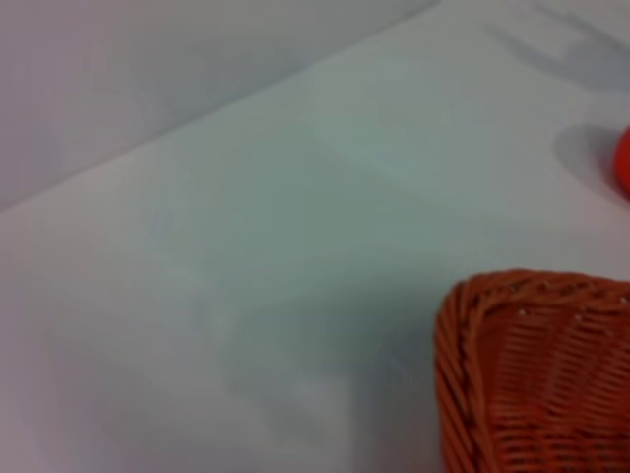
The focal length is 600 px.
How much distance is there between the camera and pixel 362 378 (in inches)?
12.39

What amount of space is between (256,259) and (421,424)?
0.128 m

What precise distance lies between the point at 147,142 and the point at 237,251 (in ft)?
0.332

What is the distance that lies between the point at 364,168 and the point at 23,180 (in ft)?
0.689

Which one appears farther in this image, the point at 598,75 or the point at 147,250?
the point at 598,75

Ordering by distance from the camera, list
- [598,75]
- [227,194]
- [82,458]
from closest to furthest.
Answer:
[82,458]
[227,194]
[598,75]

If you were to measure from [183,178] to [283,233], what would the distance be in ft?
0.241

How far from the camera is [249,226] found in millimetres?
364

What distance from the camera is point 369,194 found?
39.5 cm

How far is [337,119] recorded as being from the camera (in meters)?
0.434

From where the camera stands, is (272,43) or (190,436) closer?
(190,436)

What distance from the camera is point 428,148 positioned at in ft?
1.409

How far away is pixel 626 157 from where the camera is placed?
42.2 cm

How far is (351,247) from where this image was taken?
1.200 feet

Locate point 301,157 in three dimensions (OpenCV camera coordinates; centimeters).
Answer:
(-0.5, -5.6, 40.6)

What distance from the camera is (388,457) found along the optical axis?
29.2 centimetres

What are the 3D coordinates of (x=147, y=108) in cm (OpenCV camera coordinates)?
(-9.7, -7.9, 36.4)

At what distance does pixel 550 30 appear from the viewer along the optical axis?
543 millimetres

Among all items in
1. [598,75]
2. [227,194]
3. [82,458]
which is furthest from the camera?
[598,75]

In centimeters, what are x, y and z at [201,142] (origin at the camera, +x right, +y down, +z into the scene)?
(-7.1, -6.5, 40.0)

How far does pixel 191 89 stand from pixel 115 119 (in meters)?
0.054

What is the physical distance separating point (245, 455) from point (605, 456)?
0.599ft

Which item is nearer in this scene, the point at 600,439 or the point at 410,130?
the point at 600,439
